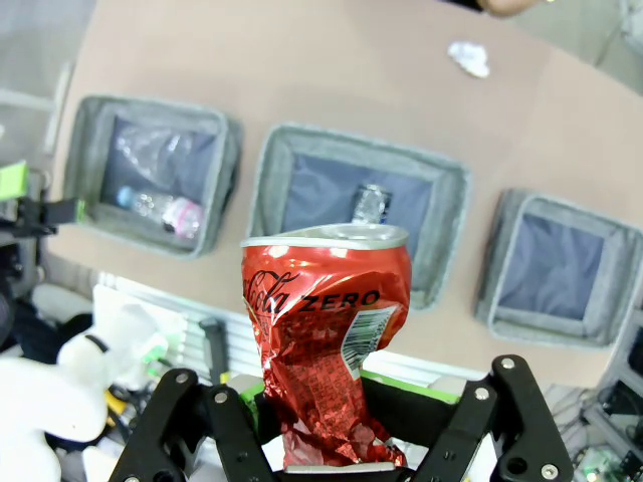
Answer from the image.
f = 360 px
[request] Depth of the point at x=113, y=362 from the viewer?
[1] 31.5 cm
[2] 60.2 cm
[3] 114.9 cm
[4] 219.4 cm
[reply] 2
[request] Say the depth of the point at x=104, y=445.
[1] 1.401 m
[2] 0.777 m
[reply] 2
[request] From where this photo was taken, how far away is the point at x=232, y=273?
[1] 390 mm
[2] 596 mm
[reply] 2
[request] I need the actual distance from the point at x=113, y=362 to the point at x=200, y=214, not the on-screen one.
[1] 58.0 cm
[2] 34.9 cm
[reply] 2
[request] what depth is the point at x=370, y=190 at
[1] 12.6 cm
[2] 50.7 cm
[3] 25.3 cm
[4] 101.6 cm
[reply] 2
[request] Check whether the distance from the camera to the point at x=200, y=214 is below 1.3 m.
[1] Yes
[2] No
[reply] 1
